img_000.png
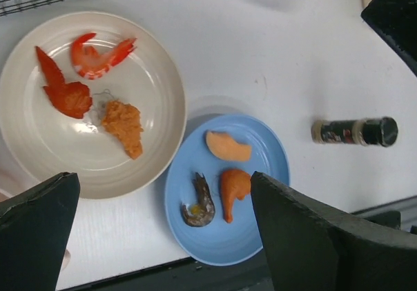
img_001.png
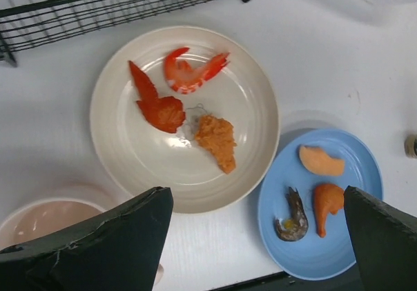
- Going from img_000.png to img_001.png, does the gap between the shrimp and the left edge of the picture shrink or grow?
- Grow
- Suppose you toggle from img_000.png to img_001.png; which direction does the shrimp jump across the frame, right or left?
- Right
